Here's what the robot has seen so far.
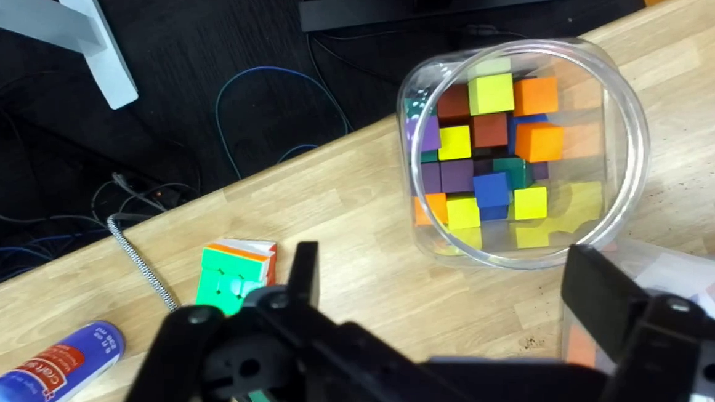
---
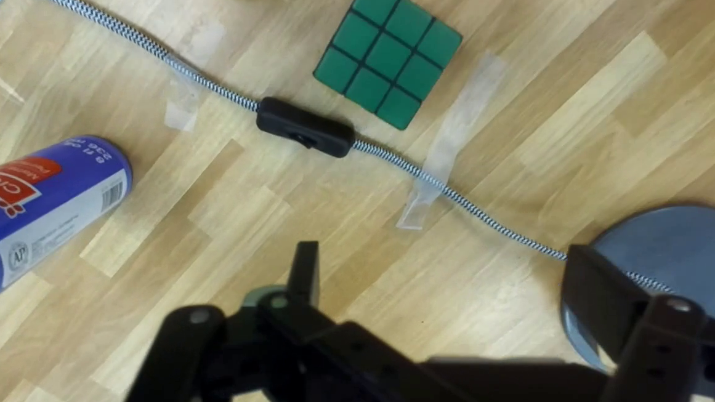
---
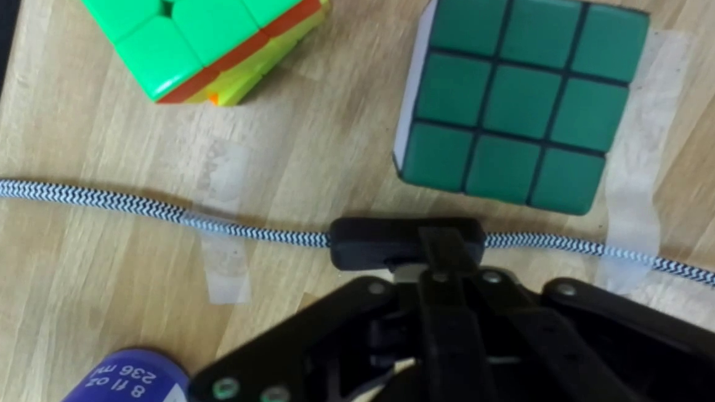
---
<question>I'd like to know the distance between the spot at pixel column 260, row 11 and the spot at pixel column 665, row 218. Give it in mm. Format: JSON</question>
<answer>{"estimate_mm": 171}</answer>
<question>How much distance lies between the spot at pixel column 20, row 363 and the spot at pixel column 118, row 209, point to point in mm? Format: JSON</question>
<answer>{"estimate_mm": 95}</answer>
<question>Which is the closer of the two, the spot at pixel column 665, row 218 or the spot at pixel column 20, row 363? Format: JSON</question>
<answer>{"estimate": "spot at pixel column 665, row 218"}</answer>
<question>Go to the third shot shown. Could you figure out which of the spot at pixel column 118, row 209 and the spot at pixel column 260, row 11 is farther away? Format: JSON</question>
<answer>{"estimate": "spot at pixel column 118, row 209"}</answer>
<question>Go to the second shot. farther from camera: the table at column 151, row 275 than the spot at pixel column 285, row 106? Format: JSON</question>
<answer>{"estimate": true}</answer>
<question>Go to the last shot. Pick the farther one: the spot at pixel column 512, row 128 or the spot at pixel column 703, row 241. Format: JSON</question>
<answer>{"estimate": "spot at pixel column 703, row 241"}</answer>
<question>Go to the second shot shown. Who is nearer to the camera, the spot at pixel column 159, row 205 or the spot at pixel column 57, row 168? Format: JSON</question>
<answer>{"estimate": "spot at pixel column 57, row 168"}</answer>
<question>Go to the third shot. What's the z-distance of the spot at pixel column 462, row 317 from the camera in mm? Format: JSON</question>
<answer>{"estimate_mm": 101}</answer>
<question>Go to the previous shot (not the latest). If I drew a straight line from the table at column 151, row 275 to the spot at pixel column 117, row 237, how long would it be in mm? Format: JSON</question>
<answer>{"estimate_mm": 34}</answer>
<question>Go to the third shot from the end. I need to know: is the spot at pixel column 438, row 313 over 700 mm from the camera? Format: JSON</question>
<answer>{"estimate": false}</answer>
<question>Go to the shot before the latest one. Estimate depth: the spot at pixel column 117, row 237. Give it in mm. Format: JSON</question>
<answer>{"estimate_mm": 307}</answer>
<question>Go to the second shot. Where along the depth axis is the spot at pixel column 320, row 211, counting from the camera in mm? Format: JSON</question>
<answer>{"estimate_mm": 306}</answer>
